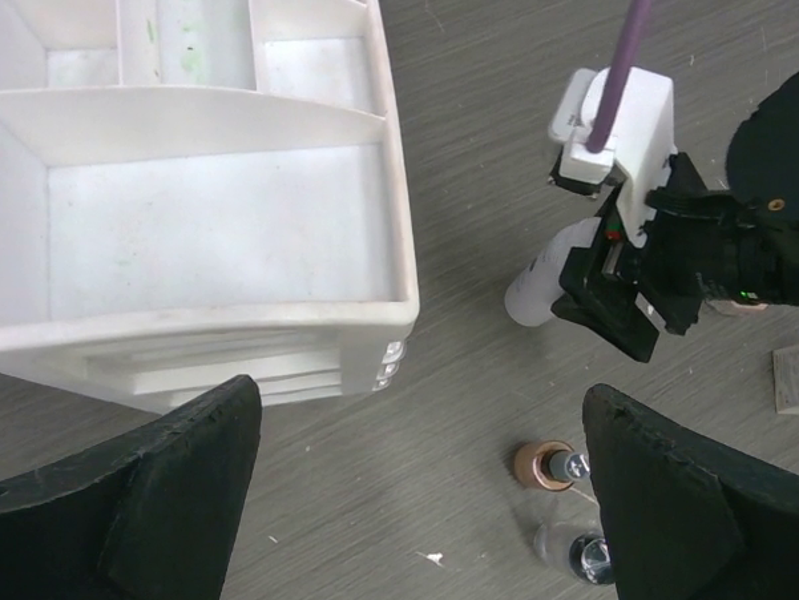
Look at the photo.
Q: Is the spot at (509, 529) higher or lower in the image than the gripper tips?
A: Lower.
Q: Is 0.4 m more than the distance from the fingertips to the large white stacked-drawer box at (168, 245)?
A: Yes.
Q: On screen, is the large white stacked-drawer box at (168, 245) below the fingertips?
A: No.
